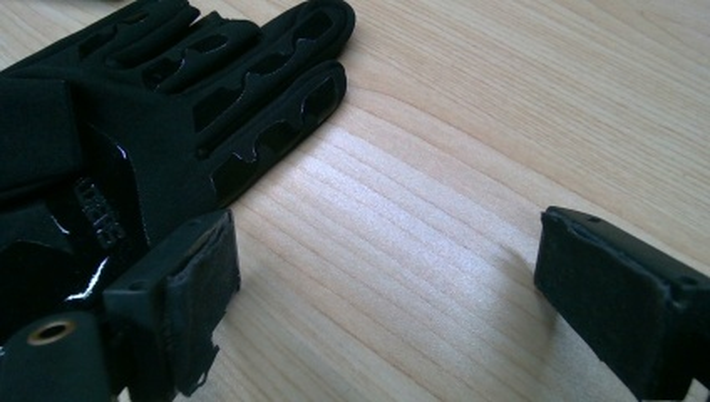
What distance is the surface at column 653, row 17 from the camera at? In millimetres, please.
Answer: 166
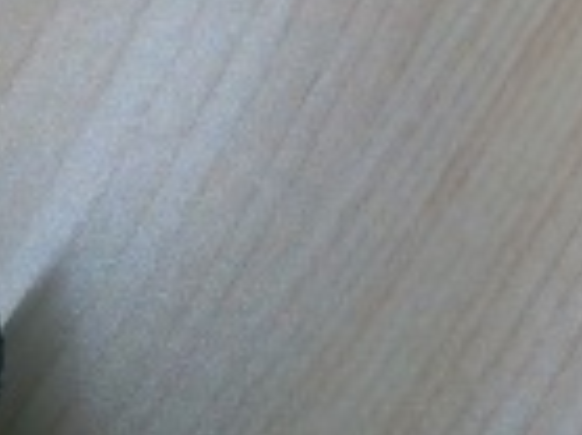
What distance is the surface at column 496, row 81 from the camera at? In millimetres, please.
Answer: 107
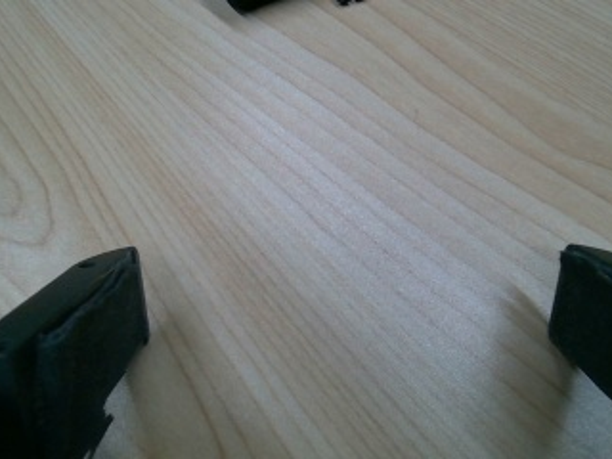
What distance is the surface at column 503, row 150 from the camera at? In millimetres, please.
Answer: 123
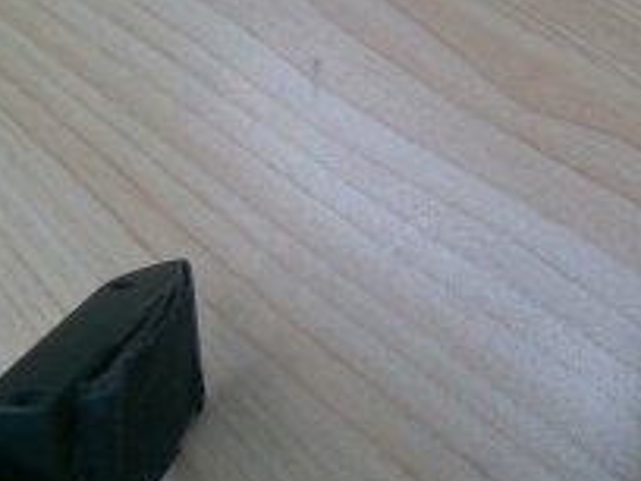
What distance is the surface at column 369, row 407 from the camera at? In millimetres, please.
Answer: 105
